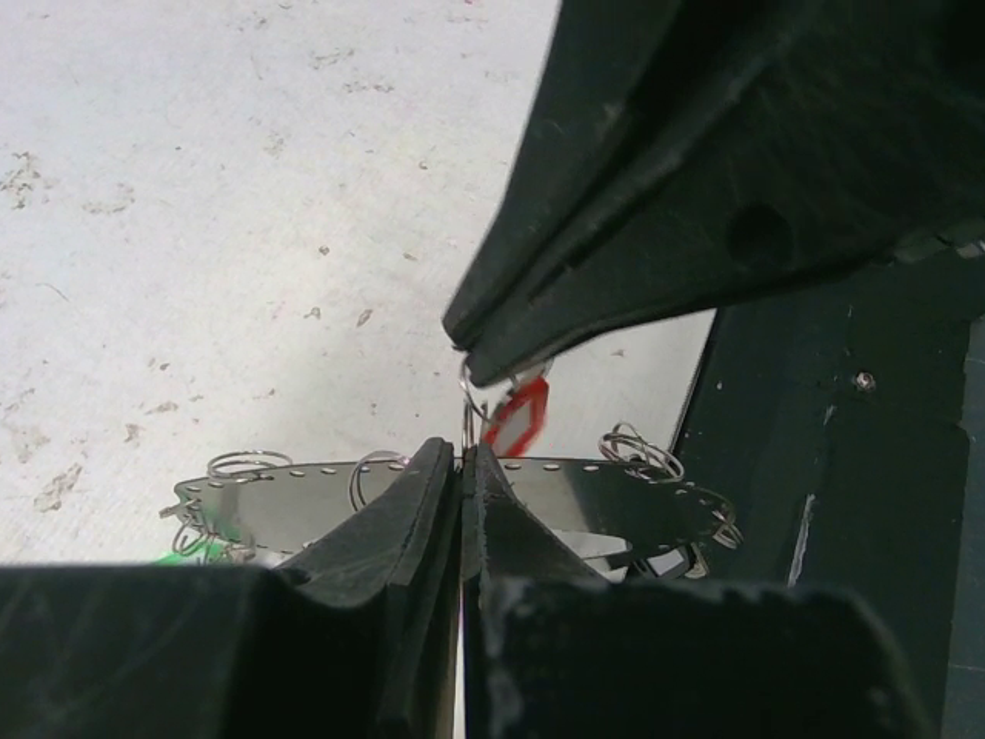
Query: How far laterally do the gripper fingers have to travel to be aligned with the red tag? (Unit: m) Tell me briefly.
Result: My estimate is 0.012m right.
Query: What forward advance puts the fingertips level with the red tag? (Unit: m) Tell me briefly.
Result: 0.014m or so.
